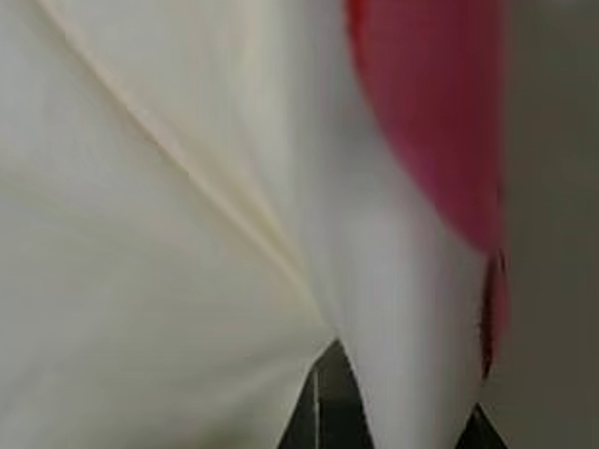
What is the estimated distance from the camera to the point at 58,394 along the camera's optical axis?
0.364ft

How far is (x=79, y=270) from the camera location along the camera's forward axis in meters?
0.108

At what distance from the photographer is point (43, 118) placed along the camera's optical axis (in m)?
0.102

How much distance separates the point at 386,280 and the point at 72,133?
0.049 metres

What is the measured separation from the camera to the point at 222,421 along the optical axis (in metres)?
0.110

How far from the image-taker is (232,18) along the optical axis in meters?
0.096

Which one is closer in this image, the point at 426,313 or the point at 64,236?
the point at 426,313

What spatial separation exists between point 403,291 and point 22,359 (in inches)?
2.42

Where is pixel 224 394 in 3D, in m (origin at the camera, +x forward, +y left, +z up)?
(0.109, 0.010, -0.023)

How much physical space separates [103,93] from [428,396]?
0.185 ft

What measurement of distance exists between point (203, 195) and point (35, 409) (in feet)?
0.129

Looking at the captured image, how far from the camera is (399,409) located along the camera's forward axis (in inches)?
3.02

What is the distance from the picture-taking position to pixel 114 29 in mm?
101

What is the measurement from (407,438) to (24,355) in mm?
59

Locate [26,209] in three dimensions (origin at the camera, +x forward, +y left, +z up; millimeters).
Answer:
(106, 36, 2)

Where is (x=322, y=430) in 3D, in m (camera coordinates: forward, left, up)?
(0.076, -0.002, -0.020)

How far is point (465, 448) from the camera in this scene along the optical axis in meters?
0.075

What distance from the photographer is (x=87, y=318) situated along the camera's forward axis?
0.357 feet

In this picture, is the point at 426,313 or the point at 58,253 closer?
the point at 426,313
